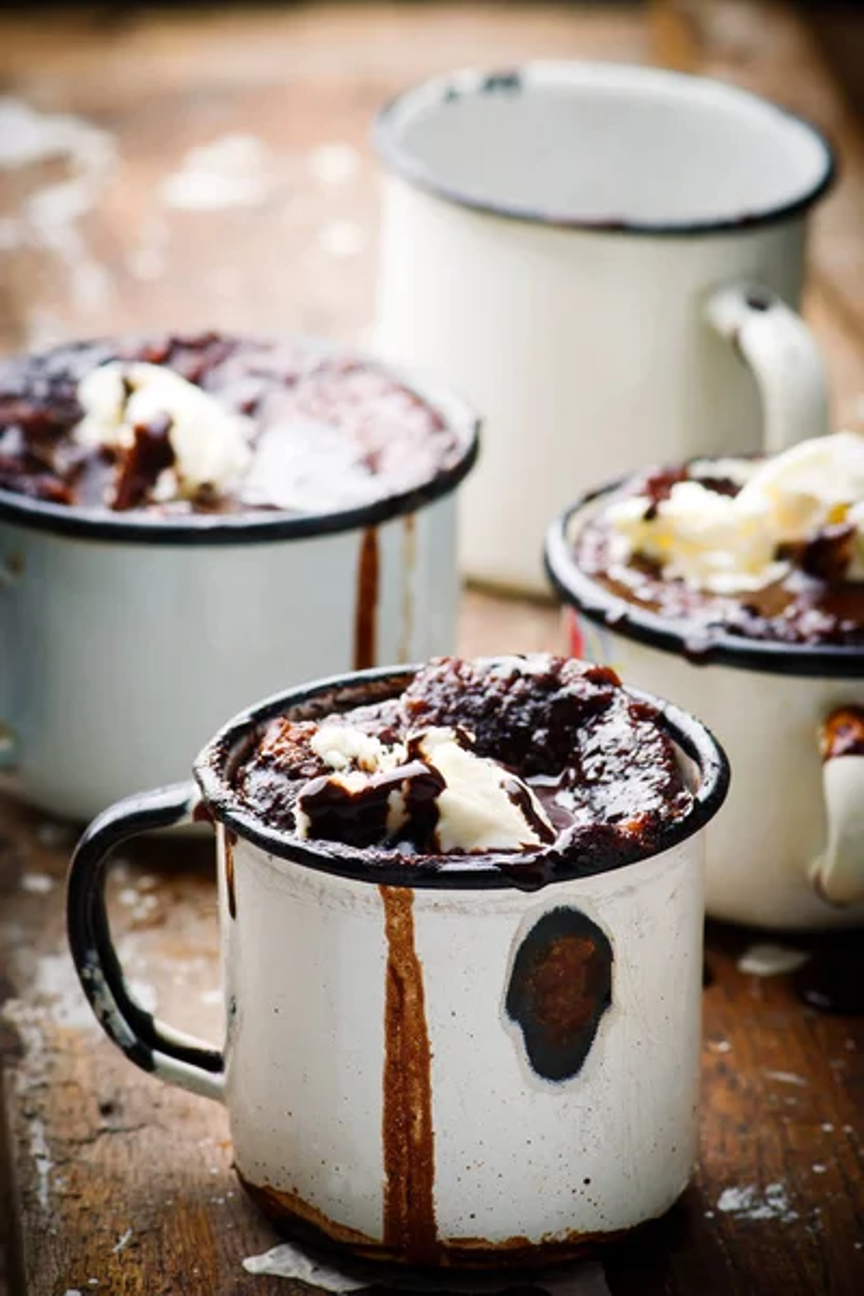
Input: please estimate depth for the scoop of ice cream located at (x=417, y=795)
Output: 538 mm
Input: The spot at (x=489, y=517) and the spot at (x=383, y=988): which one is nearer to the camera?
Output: the spot at (x=383, y=988)
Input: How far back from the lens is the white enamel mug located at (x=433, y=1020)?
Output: 535 mm
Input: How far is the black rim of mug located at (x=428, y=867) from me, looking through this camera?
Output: 524 mm
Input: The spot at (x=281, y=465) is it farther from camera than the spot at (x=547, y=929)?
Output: yes
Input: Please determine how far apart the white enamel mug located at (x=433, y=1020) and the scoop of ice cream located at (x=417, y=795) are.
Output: 36 mm
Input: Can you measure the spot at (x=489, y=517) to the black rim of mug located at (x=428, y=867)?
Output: 282 mm
